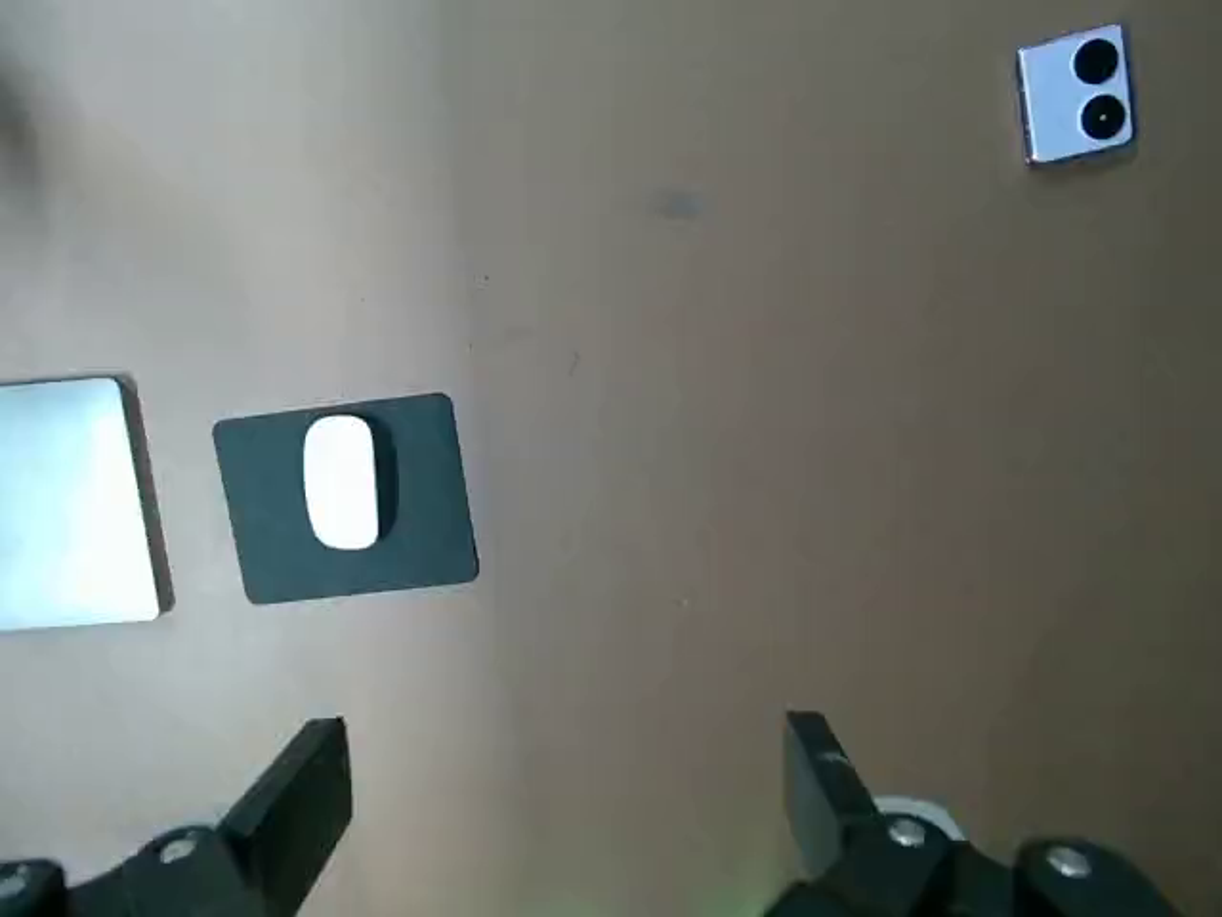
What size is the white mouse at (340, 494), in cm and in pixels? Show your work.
Actual size ≈ 11.1 cm
Endpoints: (336, 415), (344, 548)
Size in the image = √((344 − 336)² + (548 − 415)²) = 133 px
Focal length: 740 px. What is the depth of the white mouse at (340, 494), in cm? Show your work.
Depth = focal length × actual size ÷ size in the image = 740 × 11.1 ÷ 133 = 61.8 cm
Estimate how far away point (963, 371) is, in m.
0.592
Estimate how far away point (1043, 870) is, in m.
0.091
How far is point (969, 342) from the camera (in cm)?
58.8
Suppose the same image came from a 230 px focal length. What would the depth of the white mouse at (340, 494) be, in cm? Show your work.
Depth = focal length × actual size ÷ size in the image = 230 × 11.1 ÷ 133 = 19.2 cm
